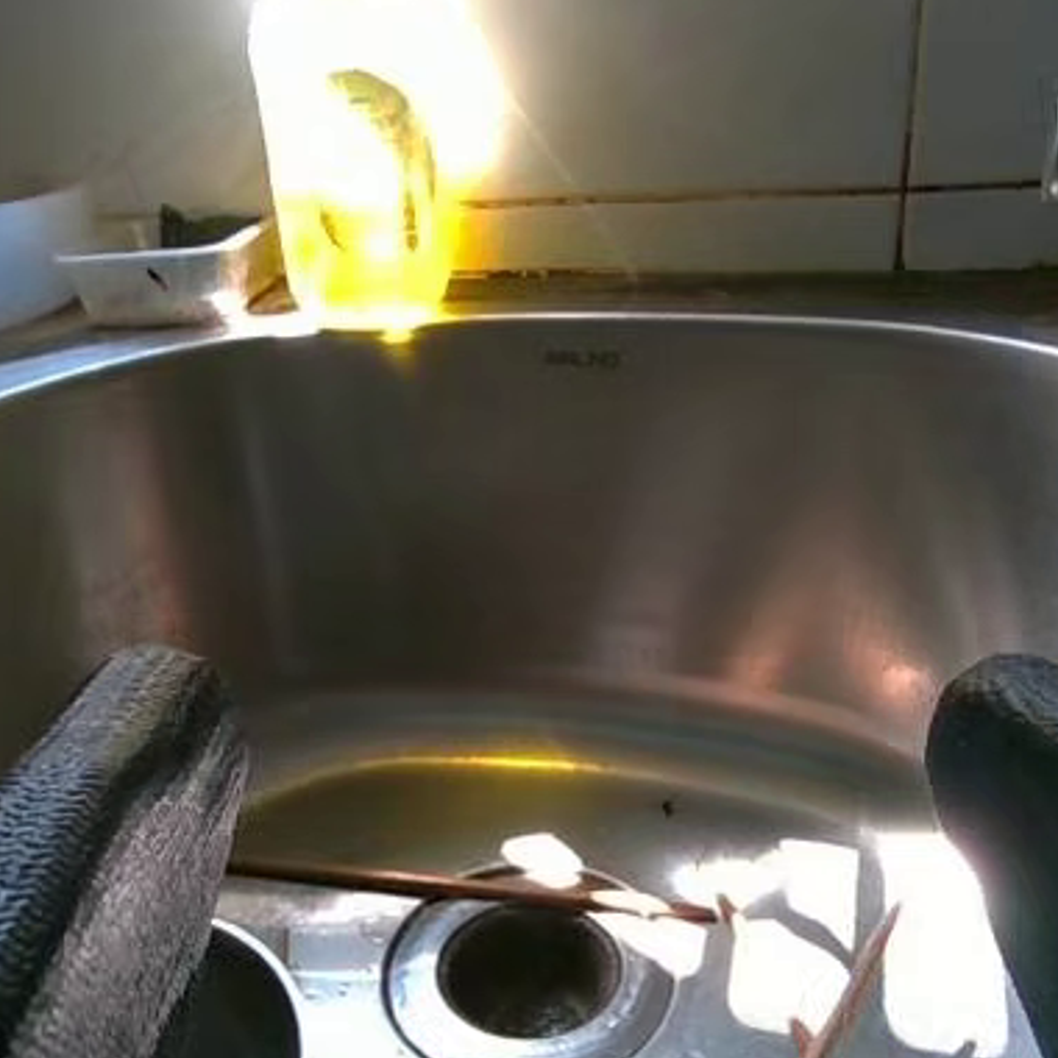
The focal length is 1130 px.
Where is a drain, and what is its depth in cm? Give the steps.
Location: (516, 995)
Edges: (384, 988), (667, 1006)
Size in the image = sqrt((667 - 384)**2 + (1006 - 988)**2) = 284 px
True size ~ 10.7 cm
Distance from the camera = focal length * true size / size in the image = 1130 * 10.7 / 284 = 42.6 cm
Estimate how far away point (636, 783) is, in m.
0.51
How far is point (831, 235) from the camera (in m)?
0.47
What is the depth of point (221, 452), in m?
0.49
